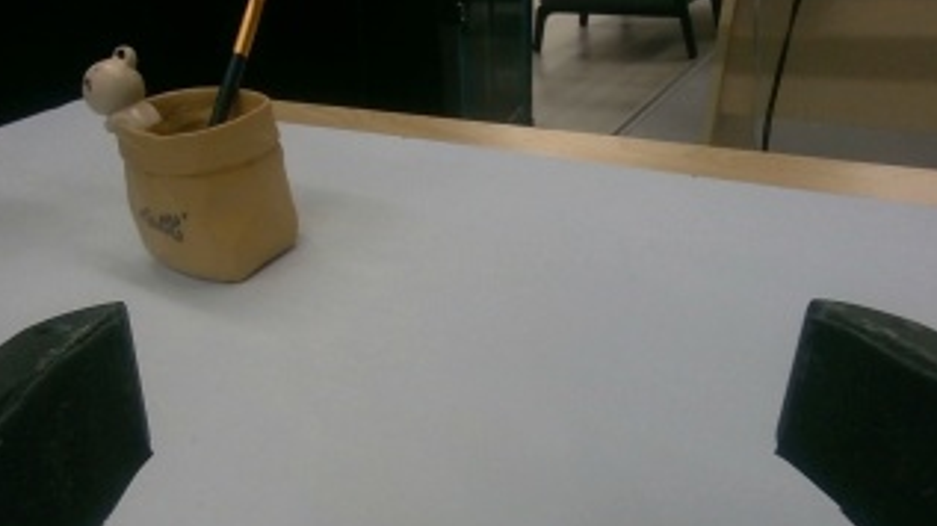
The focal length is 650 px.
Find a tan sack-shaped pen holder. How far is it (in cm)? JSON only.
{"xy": [205, 172], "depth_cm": 28.8}
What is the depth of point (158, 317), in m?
0.304
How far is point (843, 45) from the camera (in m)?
1.250
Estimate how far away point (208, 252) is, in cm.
31.1
